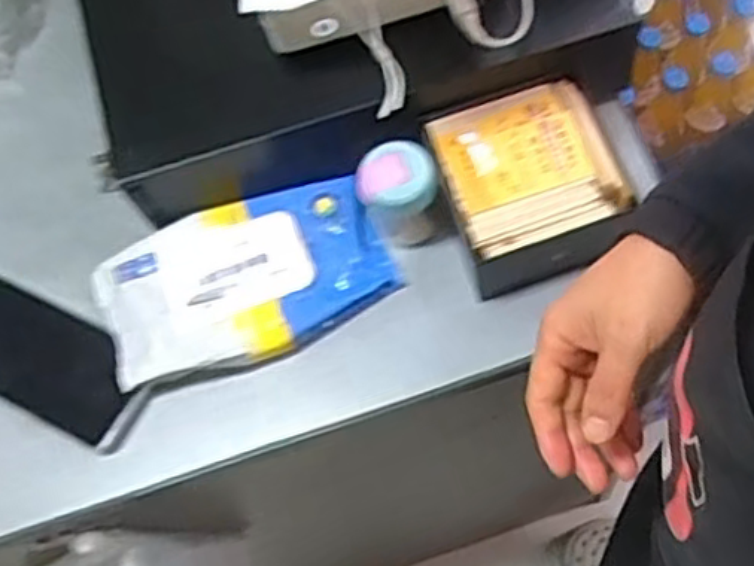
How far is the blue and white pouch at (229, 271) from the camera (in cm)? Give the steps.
Edge pixels: (104, 320), (385, 245)
Physical size ≈ 20.4 cm
Size in the image = √((385 - 104)² + (320 - 245)²) = 291 px
Focal length ≈ 910 px
Depth = focal length · physical size / size in the image = 910 · 20.4 / 291 = 63.8 cm
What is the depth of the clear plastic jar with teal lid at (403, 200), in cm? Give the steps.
Edge pixels: (398, 139), (398, 247)
Physical size ≈ 7.5 cm
Size in the image = 247 - 139 = 108 px
Depth = focal length · physical size / size in the image = 910 · 7.5 / 108 = 63.2 cm
